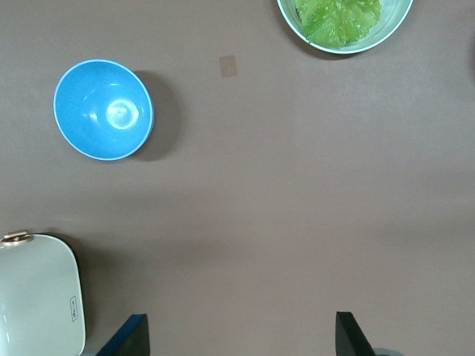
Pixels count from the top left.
Seen from the camera, the blue bowl at <104, 110> lies at a depth of 47.2 cm.
The arm's lateral step to align the jaws with the blue bowl at <104, 110> is 23.0 cm left.
